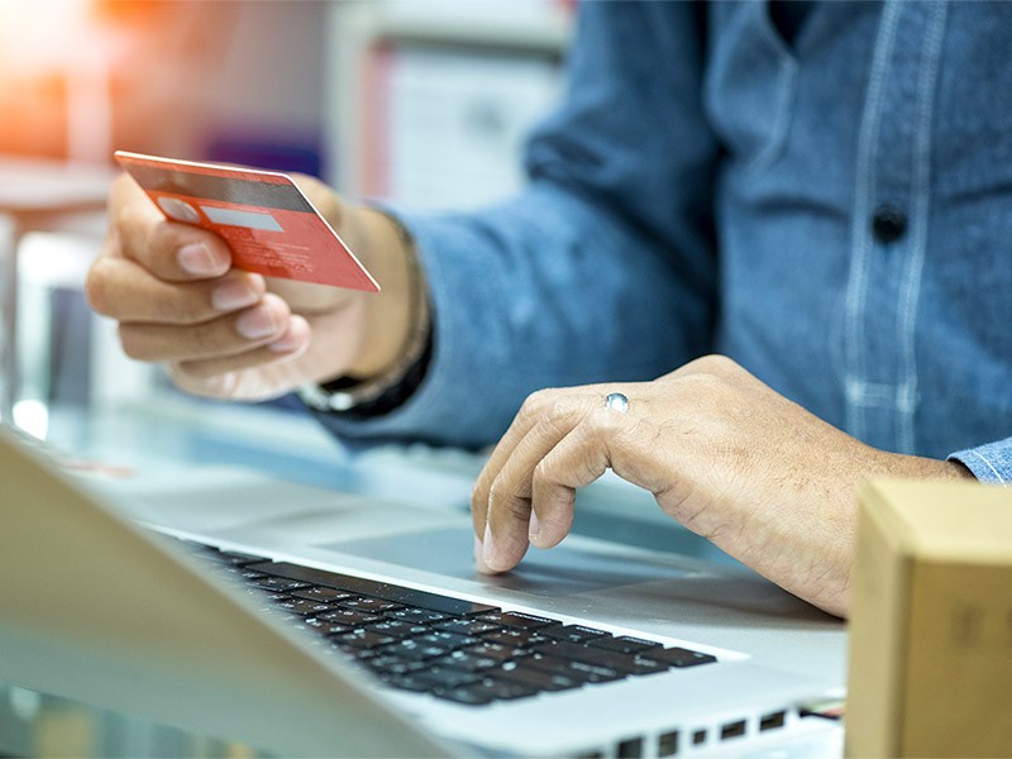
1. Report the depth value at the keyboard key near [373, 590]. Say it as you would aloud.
seventy centimetres
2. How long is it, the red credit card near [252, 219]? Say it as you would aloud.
ten centimetres
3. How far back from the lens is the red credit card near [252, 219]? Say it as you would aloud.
seventy-eight centimetres
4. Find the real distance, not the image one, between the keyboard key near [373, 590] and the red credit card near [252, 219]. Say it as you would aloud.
fifteen centimetres
